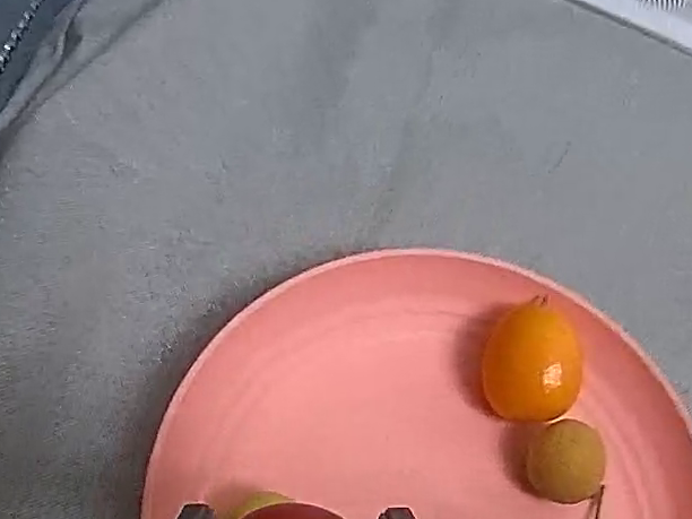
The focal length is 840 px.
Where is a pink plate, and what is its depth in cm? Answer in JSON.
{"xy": [361, 359], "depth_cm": 28.5}
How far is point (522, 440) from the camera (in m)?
0.285
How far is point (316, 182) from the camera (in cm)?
32.0
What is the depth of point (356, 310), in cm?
28.6
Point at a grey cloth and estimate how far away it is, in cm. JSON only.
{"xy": [439, 76], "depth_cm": 35.9}
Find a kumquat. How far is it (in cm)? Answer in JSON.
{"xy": [530, 359], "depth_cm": 27.3}
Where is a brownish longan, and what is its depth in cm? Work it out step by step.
Location: (564, 460)
Endpoints: (556, 503), (573, 418)
Size in the image = √((573 - 556)² + (503 - 418)²) = 87 px
Physical size ≈ 2.9 cm
Depth = focal length × physical size / size in the image = 840 × 2.9 / 87 = 28.0 cm
